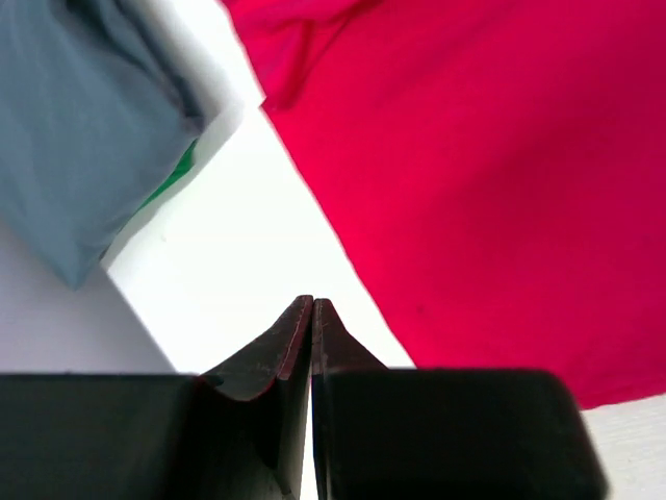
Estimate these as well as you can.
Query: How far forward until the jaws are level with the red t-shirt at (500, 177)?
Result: Roughly 13.4cm ahead of the tips.
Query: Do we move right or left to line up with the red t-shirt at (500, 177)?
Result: That's right.
